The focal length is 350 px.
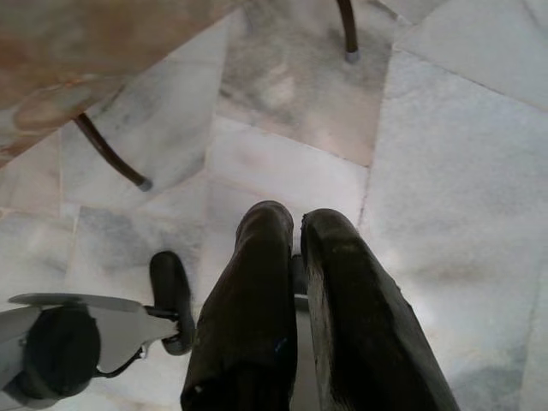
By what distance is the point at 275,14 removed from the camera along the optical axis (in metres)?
0.666

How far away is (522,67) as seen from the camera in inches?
24.46

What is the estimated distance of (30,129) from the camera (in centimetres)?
42.7

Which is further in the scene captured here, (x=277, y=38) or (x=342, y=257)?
(x=277, y=38)

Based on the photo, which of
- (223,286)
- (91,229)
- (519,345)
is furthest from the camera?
(91,229)

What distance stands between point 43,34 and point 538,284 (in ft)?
2.604

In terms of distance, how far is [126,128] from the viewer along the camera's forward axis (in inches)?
27.09

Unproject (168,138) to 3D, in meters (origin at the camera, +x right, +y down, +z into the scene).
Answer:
(-0.202, -0.125, 0.677)

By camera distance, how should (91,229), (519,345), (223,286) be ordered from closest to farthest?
(223,286), (519,345), (91,229)

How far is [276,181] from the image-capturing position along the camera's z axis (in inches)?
25.59

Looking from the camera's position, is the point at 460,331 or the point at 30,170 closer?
the point at 460,331

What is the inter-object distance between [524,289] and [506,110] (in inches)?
12.64

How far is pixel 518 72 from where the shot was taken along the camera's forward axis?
62.2 cm

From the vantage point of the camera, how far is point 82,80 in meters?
0.401

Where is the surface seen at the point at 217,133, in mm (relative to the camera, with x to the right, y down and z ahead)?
(-105, -133, 667)

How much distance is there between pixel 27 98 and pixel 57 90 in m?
0.031

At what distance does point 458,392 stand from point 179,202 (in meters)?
0.613

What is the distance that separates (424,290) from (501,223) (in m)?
0.182

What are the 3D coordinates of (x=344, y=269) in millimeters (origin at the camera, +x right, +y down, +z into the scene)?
(14, 13, 66)

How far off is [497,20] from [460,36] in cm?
7.1

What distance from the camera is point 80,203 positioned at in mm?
696

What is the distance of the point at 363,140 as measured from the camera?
25.08 inches

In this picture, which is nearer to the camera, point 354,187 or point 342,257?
point 342,257
